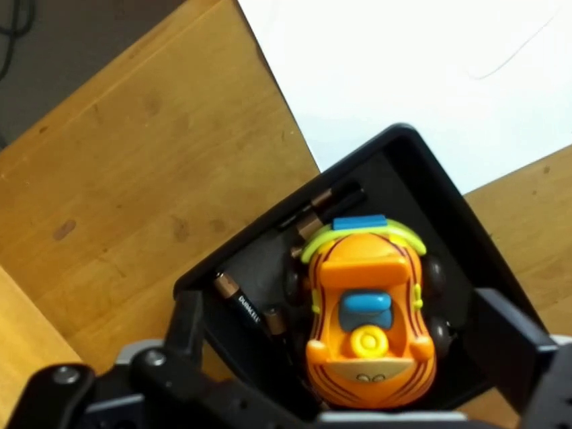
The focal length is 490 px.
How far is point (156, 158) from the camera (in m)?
0.329
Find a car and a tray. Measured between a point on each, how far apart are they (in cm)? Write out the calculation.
Car: at (362, 259), depth ≈ 27.0 cm
Tray: at (402, 130), depth ≈ 26.4 cm
Difference across the image ≈ 7.2 cm
Depth difference = 27.0 − 26.4 = 0.6 cm
Total distance = √(difference across the image² + depth difference²) = √(7.2² + 0.6²) = 7.2 cm
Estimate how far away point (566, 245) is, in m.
0.331
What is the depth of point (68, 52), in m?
1.049
